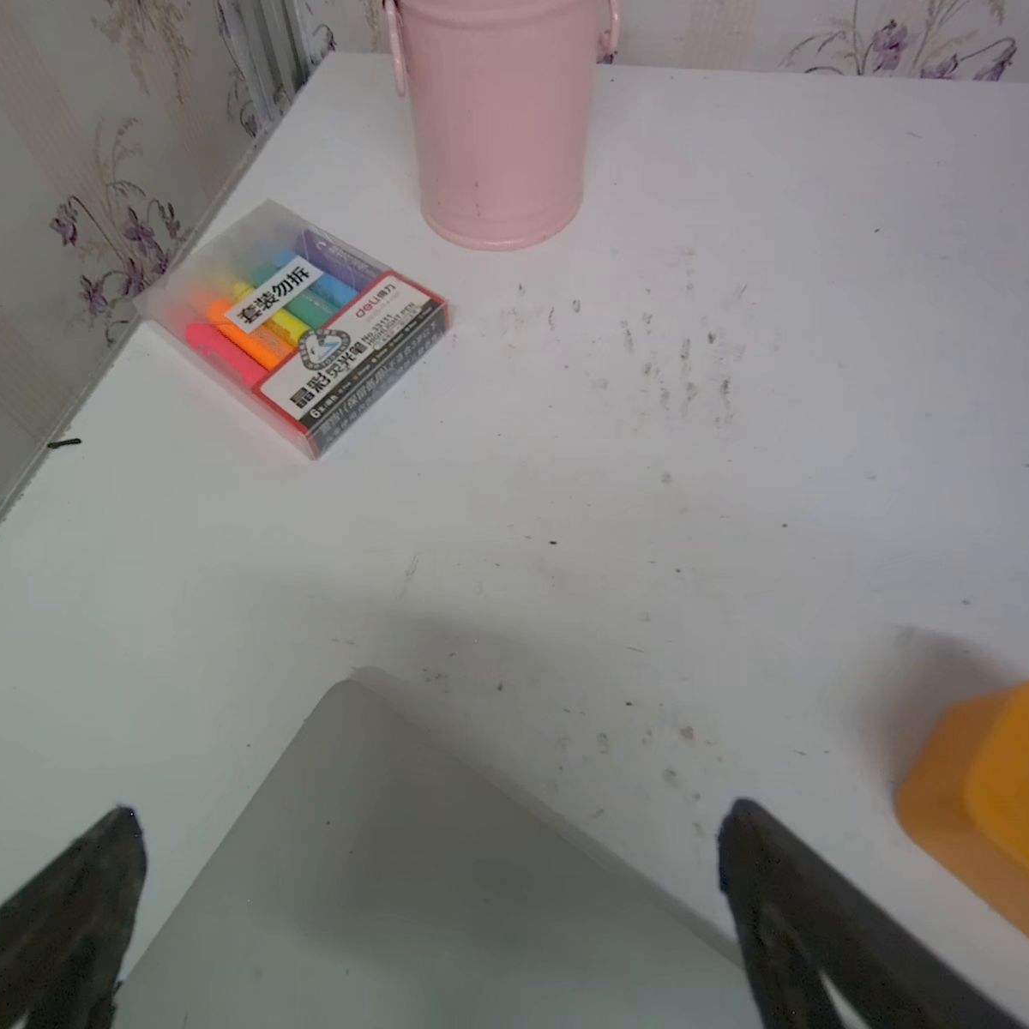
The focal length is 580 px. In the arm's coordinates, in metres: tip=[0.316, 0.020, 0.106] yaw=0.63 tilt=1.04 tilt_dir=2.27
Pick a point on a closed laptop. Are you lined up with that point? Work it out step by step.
Closed laptop: at (405, 873)
Going straight down, the gripper lands at: (477, 864)
Offset right in the picture: about -0.023 m
Offset up in the picture: about -0.002 m
Picture right, in the arm's axes = (cos(yaw), sin(yaw)) = (cos(0.63), sin(0.63)) = (0.808, 0.589)
Picture up, in the arm's axes = (-sin(yaw), cos(yaw)) = (-0.589, 0.808)
Move = offset right * picture right + offset up * picture up = -0.023 * (0.808, 0.589) + (-0.002) * (-0.589, 0.808) = (-0.017, -0.015) m
Goal = tip + move = (0.316, 0.020) + (-0.017, -0.015) = (0.299, 0.005) m
Length of the move = sqrt((-0.017)^2 + (-0.015)^2) = 0.023 m
Lined up (within 0.02 m)? 0.023 >= 0.02, so no
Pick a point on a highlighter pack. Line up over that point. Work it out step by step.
Highlighter pack: at (309, 328)
Going straight down, the gripper lands at: (477, 864)
Offset right in the picture: about -0.077 m
Offset up in the picture: about 0.221 m
Picture right, in the arm's axes = (cos(yaw), sin(yaw)) = (cos(0.63), sin(0.63)) = (0.808, 0.589)
Picture up, in the arm's axes = (-sin(yaw), cos(yaw)) = (-0.589, 0.808)
Move = offset right * picture right + offset up * picture up = -0.077 * (0.808, 0.589) + 0.221 * (-0.589, 0.808) = (-0.192, 0.133) m
Goal = tip + move = (0.316, 0.020) + (-0.192, 0.133) = (0.124, 0.153) m
Length of the move = sqrt((-0.192)^2 + 0.133^2) = 0.234 m
Already lined up (within 0.02 m)? 0.234 >= 0.02, so no
